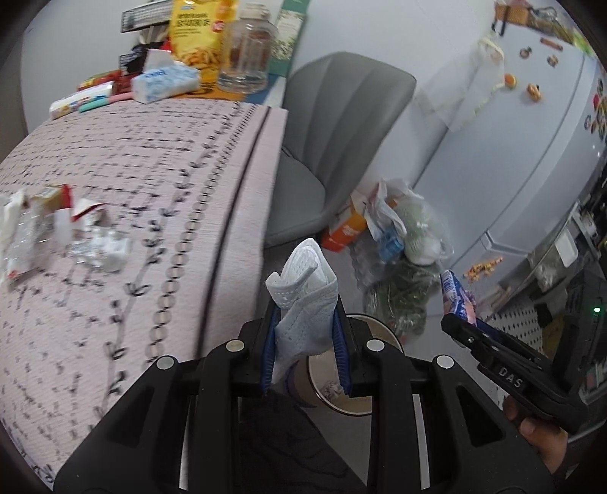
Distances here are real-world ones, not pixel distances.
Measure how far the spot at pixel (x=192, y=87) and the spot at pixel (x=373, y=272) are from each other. 94.7 centimeters
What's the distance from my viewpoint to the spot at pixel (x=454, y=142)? 77.5 centimeters
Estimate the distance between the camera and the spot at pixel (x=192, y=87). 38.4 centimeters
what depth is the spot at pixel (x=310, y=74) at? 67.1 centimeters
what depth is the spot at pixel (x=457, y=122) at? 71.7 centimeters
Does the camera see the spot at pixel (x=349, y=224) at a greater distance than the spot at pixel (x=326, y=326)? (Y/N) Y
